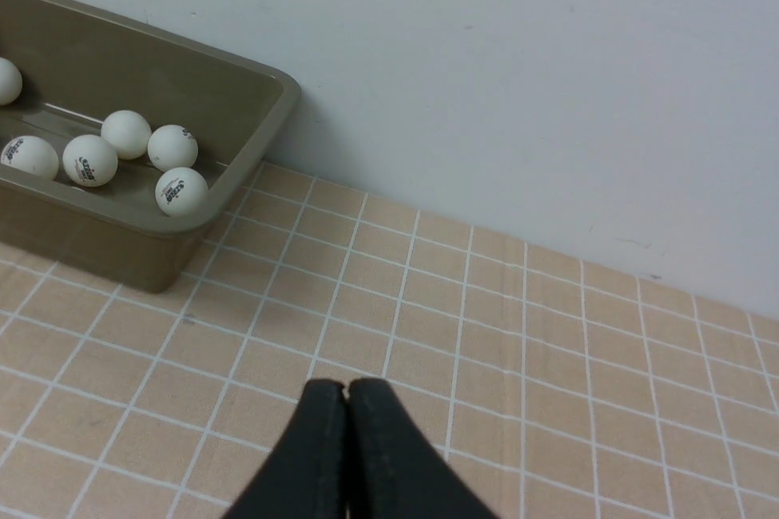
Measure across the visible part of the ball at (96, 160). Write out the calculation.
True size ≈ 4.0 cm
Edges: (62, 160), (117, 160)
Size in the image = 117 - 62 = 55 px
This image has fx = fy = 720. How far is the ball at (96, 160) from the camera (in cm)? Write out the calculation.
Depth = focal length × true size / size in the image = 720 × 4.0 / 55 = 52.4 cm
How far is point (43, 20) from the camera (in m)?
0.600
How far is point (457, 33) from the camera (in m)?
0.536
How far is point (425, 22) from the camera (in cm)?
53.7
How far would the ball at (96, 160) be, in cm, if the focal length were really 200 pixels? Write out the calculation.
Depth = focal length × true size / size in the image = 200 × 4.0 / 55 = 14.5 cm
